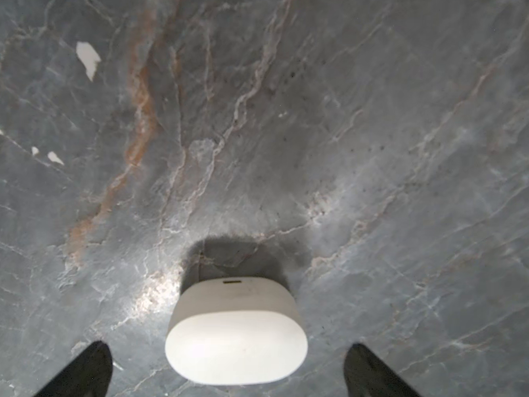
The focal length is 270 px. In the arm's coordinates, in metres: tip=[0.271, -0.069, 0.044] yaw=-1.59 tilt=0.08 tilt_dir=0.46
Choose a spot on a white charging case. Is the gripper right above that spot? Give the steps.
White charging case: pixel (236, 337)
Spot straight below the gripper: (227, 329)
Offset right in the image ≈ 0.003 m
Offset up in the image ≈ -0.004 m
Image right, in the arm's axes = (cos(yaw), sin(yaw)) = (cos(-1.59), sin(-1.59)) = (-0.019, -1.000)
Image up, in the arm's axes = (-sin(yaw), cos(yaw)) = (1.000, -0.019)
Move = offset right × image right + offset up × image up = 0.003 × (-0.019, -1.000) + (-0.004) × (1.000, -0.019) = (-0.004, -0.003) m
Target = tip + move = (0.271, -0.069) + (-0.004, -0.003) = (0.267, -0.072) m
Length of the move = √((-0.004)² + (-0.003)²) = 0.005 m
Lined up (within 0.02 m)? 0.005 < 0.02, so yes
